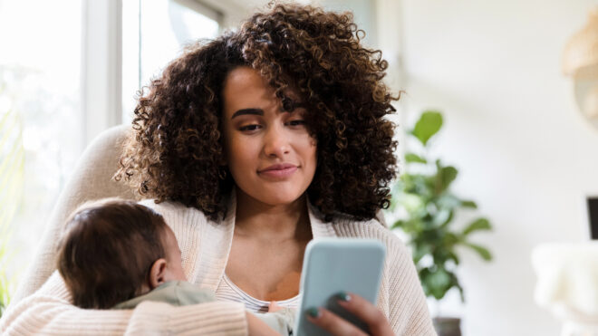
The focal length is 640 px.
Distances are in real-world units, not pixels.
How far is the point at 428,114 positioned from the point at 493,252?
1.19m

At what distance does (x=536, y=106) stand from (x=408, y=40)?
4.00 ft

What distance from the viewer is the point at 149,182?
4.48 feet

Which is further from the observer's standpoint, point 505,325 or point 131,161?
point 505,325

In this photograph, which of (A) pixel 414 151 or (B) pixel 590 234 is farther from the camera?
(A) pixel 414 151

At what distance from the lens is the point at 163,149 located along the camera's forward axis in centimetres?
135

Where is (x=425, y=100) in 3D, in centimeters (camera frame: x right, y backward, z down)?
(104, -528, -55)

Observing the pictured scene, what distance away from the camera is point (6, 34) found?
233 centimetres

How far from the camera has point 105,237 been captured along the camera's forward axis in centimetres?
91

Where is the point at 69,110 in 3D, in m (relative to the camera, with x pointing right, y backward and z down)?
(-0.91, -2.53, -0.23)

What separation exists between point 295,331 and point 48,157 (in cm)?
195

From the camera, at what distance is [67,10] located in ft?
8.34

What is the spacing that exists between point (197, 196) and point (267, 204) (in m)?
0.15

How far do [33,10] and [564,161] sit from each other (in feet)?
12.2

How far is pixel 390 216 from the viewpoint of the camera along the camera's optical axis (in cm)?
521

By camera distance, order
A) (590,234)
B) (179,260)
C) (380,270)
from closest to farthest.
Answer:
(380,270) < (179,260) < (590,234)

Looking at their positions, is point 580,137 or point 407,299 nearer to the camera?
point 407,299

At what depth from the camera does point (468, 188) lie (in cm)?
500

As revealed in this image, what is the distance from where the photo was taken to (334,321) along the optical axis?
792 millimetres

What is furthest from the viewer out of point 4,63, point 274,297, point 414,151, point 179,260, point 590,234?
point 414,151

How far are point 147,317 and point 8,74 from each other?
71.2 inches

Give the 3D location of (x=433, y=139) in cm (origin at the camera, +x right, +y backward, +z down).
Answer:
(107, -512, -22)

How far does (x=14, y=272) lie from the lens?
2.35 m
